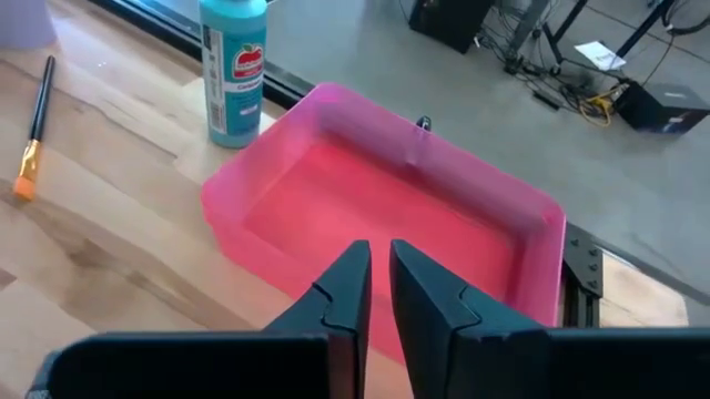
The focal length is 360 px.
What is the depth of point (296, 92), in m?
0.412
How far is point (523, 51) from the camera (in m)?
2.626
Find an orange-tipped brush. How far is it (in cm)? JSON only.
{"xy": [23, 188], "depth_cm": 27.2}
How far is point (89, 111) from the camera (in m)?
0.340
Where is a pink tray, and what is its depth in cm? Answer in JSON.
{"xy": [346, 176], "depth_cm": 36.7}
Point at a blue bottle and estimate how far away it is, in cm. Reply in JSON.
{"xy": [233, 18], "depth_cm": 25.6}
